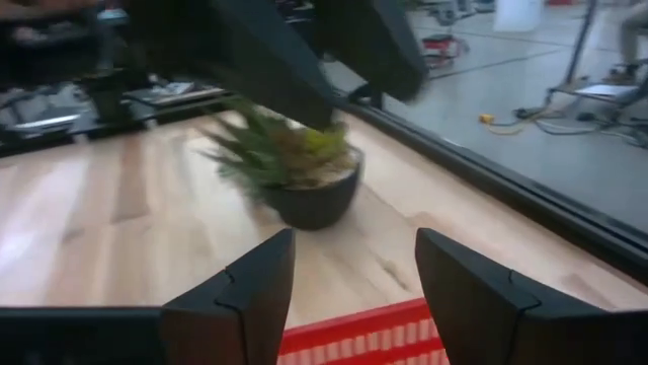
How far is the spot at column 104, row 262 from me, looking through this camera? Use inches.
11.7 inches.

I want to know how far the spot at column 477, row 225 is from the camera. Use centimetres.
The depth is 30.5 centimetres.

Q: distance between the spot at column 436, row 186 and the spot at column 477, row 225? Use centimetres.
7.3 centimetres or so.

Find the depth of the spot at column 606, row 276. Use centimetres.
It's about 24.7 centimetres away.

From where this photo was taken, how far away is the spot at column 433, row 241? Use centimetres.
Roughly 9.2 centimetres from the viewpoint.

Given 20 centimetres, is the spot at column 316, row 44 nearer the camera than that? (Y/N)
Y

